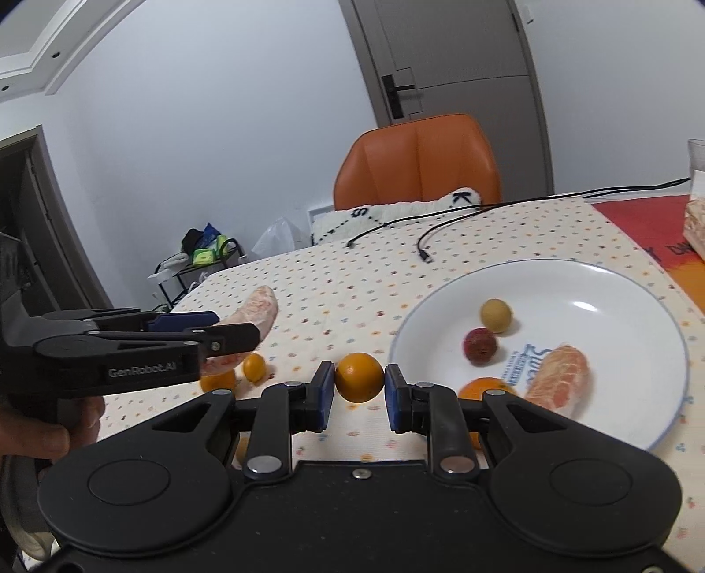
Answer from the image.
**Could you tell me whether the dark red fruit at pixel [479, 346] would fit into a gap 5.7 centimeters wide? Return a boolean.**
true

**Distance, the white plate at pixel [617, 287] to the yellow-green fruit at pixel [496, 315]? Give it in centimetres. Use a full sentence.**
The direct distance between the white plate at pixel [617, 287] and the yellow-green fruit at pixel [496, 315] works out to 10.7 centimeters.

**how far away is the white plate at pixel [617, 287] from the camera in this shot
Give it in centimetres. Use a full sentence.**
The z-distance from the camera to the white plate at pixel [617, 287] is 20.2 centimeters.

